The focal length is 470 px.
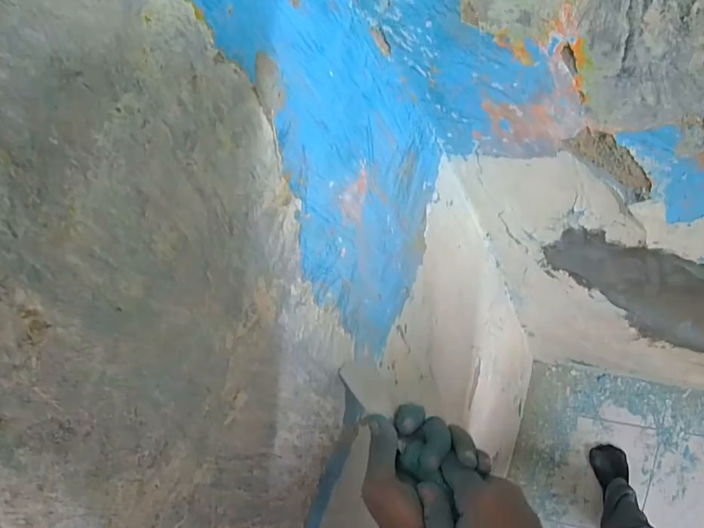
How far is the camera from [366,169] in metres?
0.352

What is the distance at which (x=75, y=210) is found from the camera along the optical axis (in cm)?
16.0

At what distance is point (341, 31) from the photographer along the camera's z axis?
1.015 ft

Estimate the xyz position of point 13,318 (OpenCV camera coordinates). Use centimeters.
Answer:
(-12.4, 1.7, 13.7)

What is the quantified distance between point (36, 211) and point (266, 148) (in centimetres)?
13.9

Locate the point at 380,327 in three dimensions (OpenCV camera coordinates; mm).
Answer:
(24, 53, 390)

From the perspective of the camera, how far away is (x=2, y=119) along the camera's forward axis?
0.128 metres

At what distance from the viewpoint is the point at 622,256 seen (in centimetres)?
54.9

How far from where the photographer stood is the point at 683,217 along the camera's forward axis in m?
0.414

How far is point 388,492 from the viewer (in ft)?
0.971

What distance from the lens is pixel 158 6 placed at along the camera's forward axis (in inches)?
7.12

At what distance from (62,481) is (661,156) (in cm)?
49.7

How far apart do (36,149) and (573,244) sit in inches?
23.31

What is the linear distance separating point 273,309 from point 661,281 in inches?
22.44

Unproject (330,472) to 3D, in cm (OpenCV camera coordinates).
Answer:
(-1.6, 16.5, 34.3)

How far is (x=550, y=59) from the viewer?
0.312 meters

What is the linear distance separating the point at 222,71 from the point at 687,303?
716 mm

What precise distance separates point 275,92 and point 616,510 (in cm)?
112.0
